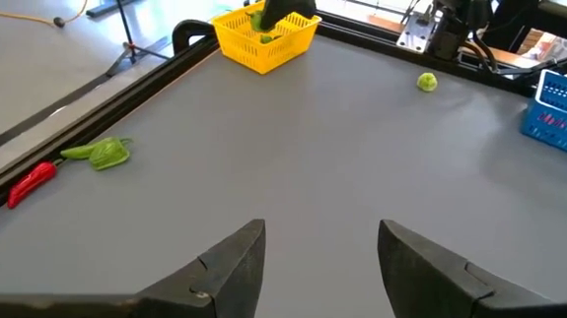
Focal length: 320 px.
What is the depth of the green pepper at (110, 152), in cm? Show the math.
True size ≈ 3.0 cm
Endpoints: (106, 138), (114, 164)
Size in the image = √((114 − 106)² + (164 − 138)²) = 27 px
Depth = focal length × true size / size in the image = 320 × 3.0 / 27 = 35.6 cm
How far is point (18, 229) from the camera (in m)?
0.287
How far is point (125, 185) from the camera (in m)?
0.331
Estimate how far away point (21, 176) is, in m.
0.311
